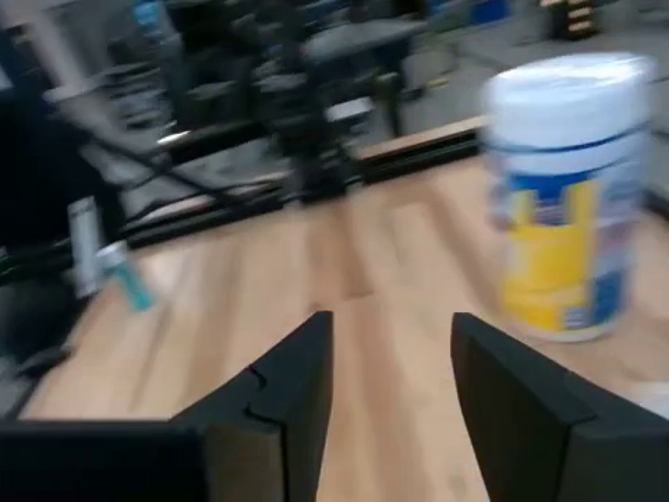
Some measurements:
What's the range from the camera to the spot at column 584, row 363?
roughly 14.1 inches
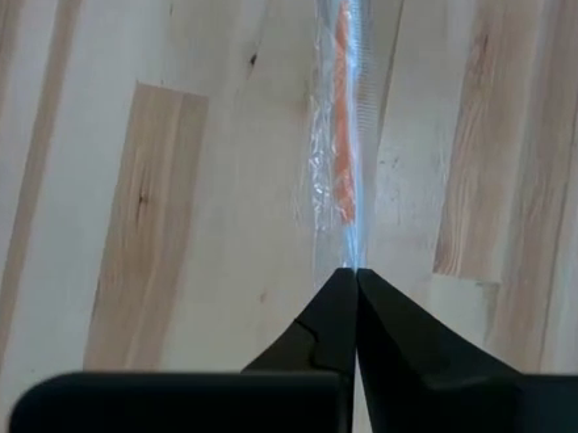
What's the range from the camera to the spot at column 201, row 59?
roughly 9.0 inches
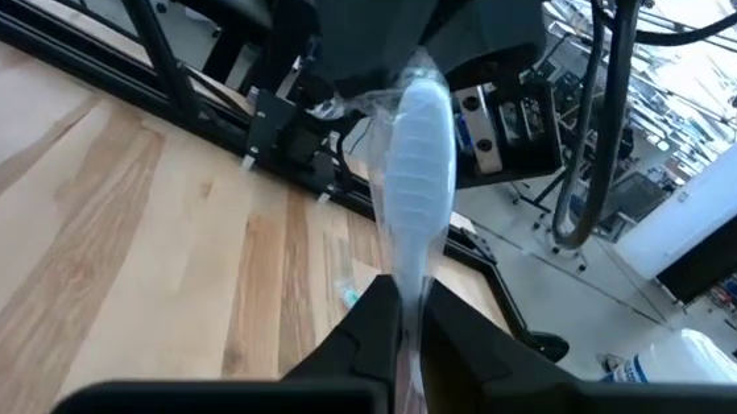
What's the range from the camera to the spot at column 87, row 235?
roughly 12.5 inches
